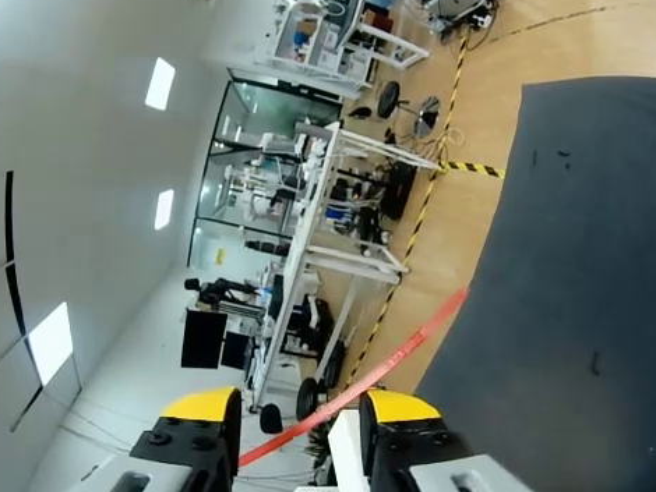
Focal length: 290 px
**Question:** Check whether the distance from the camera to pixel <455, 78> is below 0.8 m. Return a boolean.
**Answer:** False

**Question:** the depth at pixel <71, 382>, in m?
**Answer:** 1.906

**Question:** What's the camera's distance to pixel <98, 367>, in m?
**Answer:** 2.493

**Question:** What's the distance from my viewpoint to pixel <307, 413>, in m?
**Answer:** 1.585

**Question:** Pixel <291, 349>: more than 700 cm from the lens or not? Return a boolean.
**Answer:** False

